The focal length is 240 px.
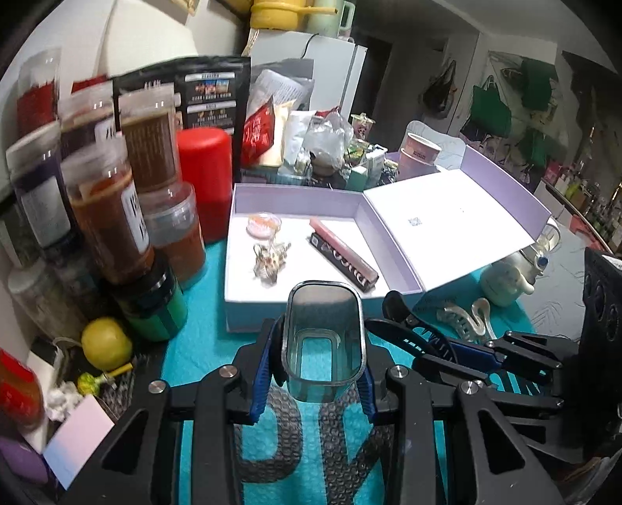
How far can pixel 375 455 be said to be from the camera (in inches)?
6.45

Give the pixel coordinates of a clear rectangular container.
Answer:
(324, 339)

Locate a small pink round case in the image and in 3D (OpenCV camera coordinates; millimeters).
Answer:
(265, 225), at (-70, -42, 364)

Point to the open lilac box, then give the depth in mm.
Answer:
(249, 315), 224 mm

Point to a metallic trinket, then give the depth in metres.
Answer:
[268, 260], 0.289 metres

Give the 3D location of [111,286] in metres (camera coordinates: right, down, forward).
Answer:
(-0.181, 0.028, 0.163)

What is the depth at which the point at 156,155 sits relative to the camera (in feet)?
0.597

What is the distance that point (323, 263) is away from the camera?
34.4 centimetres

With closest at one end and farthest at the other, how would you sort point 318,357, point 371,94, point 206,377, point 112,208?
point 206,377 < point 112,208 < point 318,357 < point 371,94

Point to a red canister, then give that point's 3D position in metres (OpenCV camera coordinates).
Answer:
[204,181], at (-0.131, -0.088, 0.268)

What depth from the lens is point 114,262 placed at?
15.2 centimetres

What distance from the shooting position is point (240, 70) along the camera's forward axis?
309 millimetres

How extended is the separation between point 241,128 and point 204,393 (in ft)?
1.382

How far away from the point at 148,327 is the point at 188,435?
4.35 inches

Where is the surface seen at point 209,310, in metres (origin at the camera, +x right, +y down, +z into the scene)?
(-0.117, 0.066, 0.254)

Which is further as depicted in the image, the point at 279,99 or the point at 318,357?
the point at 279,99

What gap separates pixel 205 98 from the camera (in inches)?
11.72

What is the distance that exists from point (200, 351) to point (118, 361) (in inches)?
3.64

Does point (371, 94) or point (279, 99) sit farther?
point (371, 94)

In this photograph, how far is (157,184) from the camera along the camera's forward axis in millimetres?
198

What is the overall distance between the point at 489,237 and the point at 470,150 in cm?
20.0

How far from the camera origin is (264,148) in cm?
40.5
